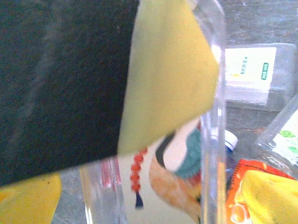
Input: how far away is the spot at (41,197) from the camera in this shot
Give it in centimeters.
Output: 7.8cm
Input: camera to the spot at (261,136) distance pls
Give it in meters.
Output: 0.200m
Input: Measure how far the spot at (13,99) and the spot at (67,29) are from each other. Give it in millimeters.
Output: 14mm
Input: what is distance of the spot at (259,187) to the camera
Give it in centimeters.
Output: 7.9cm
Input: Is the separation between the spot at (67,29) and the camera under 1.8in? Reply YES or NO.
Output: YES
